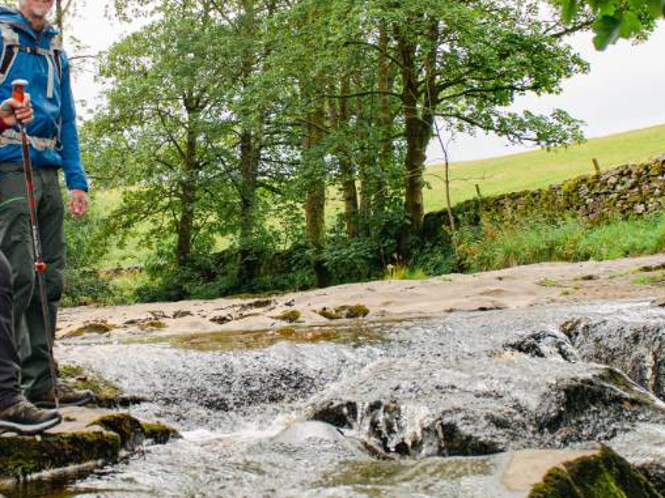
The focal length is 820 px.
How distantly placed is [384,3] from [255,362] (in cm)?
1365

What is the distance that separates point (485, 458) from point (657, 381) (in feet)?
13.1

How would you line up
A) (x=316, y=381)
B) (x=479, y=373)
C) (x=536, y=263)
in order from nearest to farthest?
(x=479, y=373), (x=316, y=381), (x=536, y=263)

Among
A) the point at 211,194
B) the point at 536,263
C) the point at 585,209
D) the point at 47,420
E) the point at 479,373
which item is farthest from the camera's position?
the point at 211,194

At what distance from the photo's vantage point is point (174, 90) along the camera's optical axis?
83.5 ft

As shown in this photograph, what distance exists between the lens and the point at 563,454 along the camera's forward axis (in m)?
3.32

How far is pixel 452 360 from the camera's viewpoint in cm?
584

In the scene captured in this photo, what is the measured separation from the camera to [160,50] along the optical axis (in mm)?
25766

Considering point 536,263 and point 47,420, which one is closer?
point 47,420

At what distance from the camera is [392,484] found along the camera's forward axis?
134 inches

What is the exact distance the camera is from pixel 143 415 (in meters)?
5.91

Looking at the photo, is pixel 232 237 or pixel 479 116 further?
pixel 232 237

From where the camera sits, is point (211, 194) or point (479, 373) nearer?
point (479, 373)

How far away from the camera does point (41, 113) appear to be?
16.8 feet

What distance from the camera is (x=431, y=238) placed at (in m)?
21.5

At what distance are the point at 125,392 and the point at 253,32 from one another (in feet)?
70.0

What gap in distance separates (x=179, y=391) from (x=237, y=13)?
22.8 metres

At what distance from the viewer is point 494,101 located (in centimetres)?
2106

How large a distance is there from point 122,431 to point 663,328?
16.0 feet

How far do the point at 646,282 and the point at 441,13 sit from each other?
31.5 feet

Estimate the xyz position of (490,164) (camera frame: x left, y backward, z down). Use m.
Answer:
(-11.66, -60.21, -6.23)

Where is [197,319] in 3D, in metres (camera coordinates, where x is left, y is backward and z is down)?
(1.99, -12.30, 1.06)

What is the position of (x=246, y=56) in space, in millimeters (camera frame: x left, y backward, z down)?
(2578, -25725, -5860)
